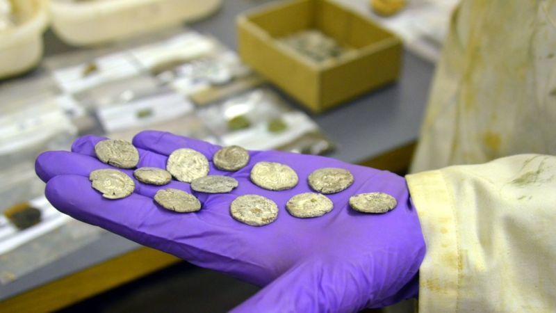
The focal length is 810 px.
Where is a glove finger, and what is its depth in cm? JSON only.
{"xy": [140, 220], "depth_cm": 31.8}
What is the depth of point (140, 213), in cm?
32.0
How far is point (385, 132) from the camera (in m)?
0.462
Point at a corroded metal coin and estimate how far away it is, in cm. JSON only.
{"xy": [254, 210], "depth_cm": 33.1}
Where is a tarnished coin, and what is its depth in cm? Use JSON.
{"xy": [330, 180], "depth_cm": 34.7}
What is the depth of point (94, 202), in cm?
31.7
